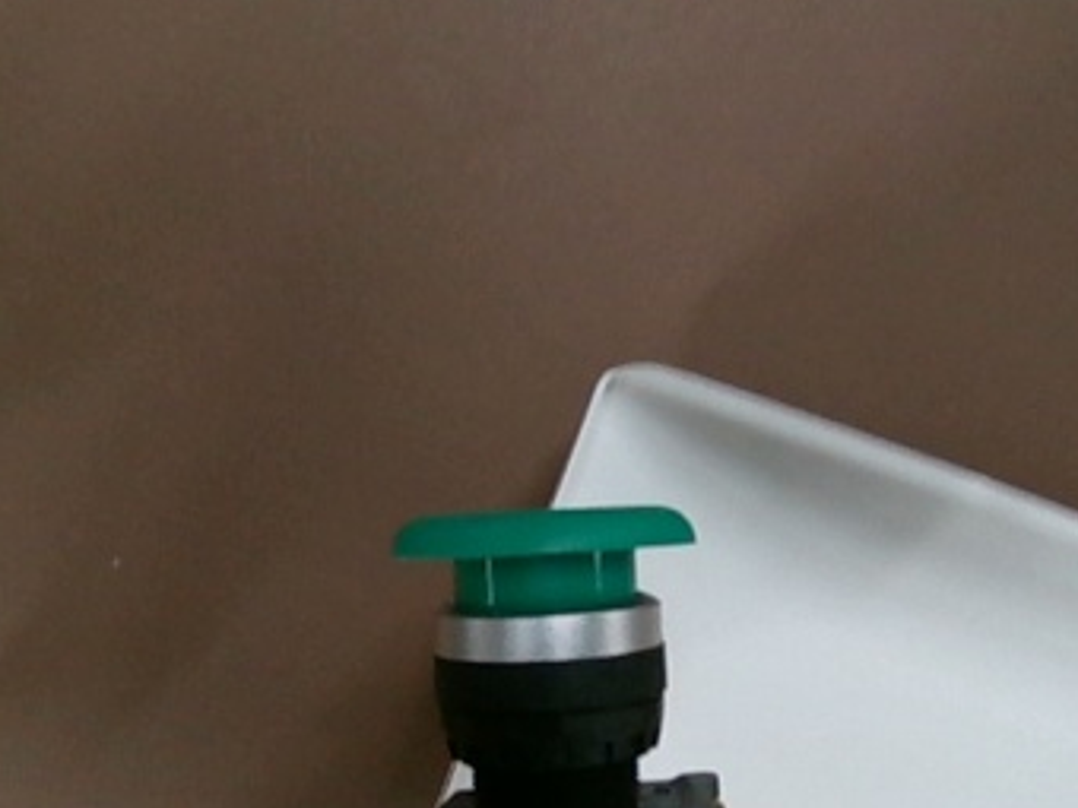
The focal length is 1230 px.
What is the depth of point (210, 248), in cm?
35.2
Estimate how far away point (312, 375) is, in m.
0.360
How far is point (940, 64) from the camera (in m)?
0.373
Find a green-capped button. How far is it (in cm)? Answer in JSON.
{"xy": [556, 556], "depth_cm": 14.8}
